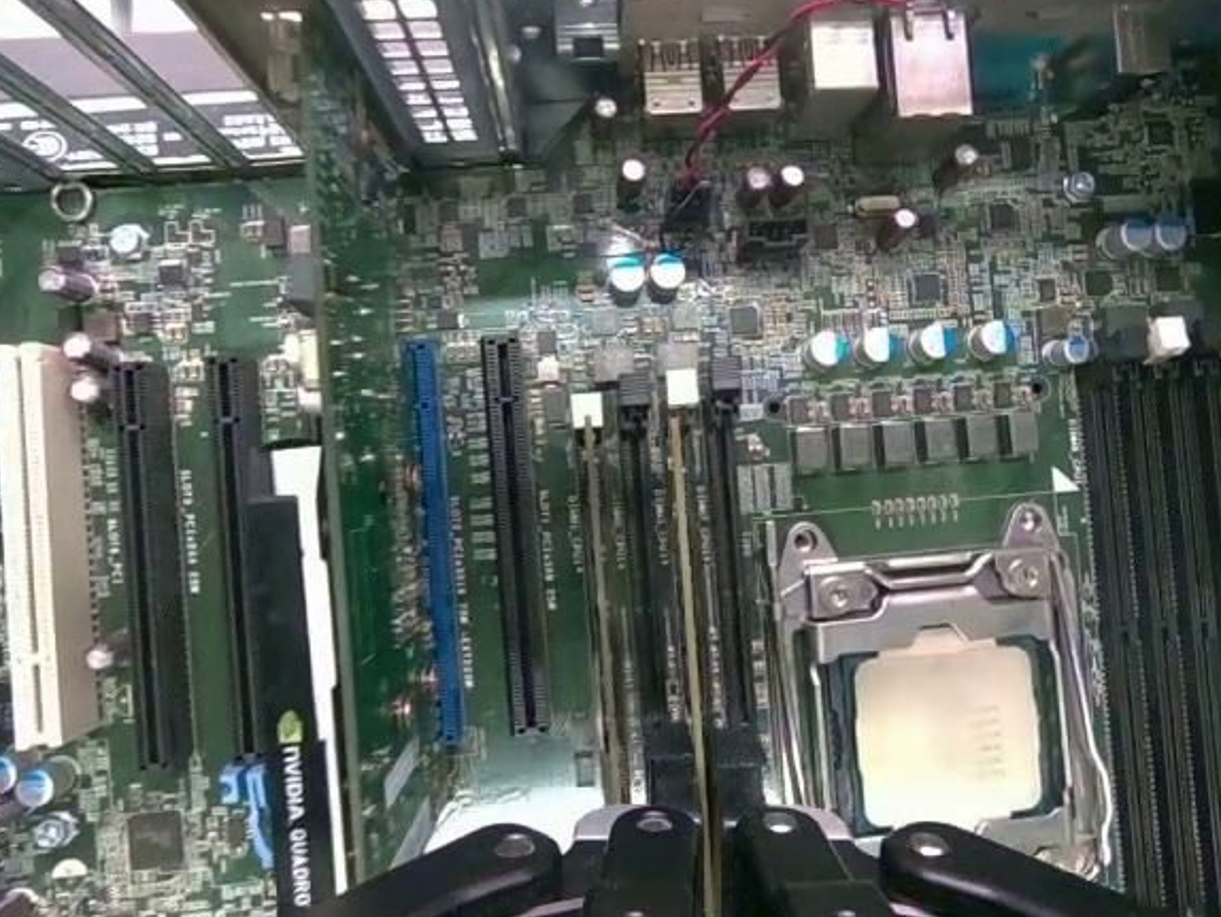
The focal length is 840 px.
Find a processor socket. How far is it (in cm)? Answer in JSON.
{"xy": [939, 718], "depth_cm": 19.4}
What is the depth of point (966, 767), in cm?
19.4
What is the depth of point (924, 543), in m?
0.20
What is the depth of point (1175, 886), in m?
0.20
